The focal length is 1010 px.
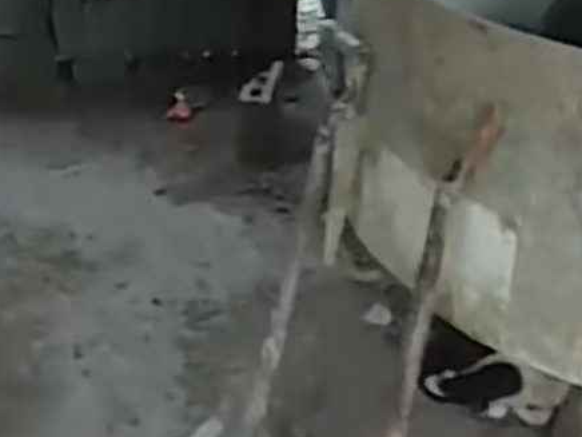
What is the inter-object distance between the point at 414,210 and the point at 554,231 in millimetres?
319

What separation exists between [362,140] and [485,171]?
37.3 centimetres

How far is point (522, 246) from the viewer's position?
4.749 feet

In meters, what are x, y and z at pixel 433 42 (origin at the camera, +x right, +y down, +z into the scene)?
(0.209, -0.258, 1.469)

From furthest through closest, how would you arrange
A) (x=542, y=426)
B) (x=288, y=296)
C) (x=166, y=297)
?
(x=166, y=297)
(x=542, y=426)
(x=288, y=296)

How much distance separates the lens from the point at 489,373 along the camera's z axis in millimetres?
2097

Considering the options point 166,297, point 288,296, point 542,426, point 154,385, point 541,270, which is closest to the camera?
point 541,270

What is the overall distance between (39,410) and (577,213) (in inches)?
54.50

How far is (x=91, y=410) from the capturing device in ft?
7.424

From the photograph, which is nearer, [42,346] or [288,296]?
[288,296]

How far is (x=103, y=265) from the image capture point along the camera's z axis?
110.07 inches

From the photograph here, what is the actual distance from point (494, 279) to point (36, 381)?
1285 mm

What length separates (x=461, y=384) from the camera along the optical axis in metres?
2.098

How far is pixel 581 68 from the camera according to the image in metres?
1.284

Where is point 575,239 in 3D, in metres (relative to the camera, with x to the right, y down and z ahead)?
(0.400, 0.030, 1.390)

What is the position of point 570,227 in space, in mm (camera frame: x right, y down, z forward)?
(391, 13, 1386)

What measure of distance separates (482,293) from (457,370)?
618 mm

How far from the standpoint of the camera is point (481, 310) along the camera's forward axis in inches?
60.59

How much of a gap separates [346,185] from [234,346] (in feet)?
2.665

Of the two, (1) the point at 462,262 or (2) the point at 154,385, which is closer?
(1) the point at 462,262

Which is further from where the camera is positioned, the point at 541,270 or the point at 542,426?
the point at 542,426

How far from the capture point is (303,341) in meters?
2.322

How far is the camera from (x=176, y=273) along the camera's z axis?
106.72 inches
